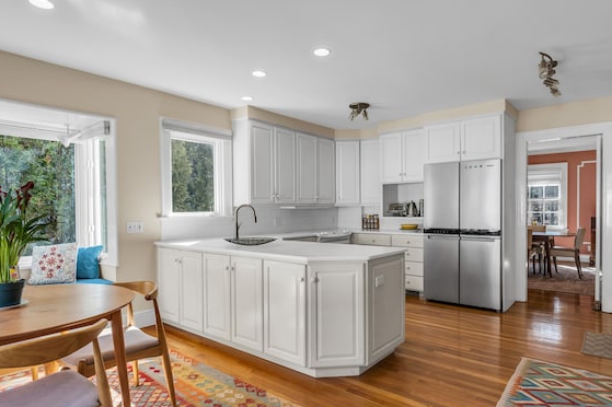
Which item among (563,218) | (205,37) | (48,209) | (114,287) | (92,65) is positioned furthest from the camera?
(563,218)

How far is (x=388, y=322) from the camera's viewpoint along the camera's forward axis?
9.58 feet

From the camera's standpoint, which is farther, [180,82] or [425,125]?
[425,125]

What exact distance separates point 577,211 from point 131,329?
9400mm

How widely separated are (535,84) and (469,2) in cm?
206

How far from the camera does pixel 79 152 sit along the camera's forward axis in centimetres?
444

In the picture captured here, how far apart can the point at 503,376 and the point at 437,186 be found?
106 inches

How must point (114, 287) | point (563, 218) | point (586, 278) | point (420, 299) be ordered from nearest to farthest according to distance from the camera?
point (114, 287) → point (420, 299) → point (586, 278) → point (563, 218)

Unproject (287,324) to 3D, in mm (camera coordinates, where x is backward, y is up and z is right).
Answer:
(-2804, -902, -135)

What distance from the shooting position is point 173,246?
3839 millimetres

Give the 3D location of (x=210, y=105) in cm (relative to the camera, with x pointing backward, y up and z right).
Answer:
(-474, 120, -116)

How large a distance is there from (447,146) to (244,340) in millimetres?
3471

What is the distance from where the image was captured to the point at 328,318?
106 inches

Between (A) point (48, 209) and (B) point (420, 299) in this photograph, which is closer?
(A) point (48, 209)

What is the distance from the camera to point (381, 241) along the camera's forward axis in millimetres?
5392

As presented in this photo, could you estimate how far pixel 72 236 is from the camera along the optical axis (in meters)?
4.38

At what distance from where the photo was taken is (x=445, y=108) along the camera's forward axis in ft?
16.0

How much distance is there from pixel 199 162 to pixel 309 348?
2.88 meters

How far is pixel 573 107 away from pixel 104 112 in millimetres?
5278

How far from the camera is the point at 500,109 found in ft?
14.5

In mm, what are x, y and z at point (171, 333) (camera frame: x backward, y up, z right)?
(-3749, -1279, -1320)

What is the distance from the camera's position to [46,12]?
101 inches

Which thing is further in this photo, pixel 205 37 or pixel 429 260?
pixel 429 260
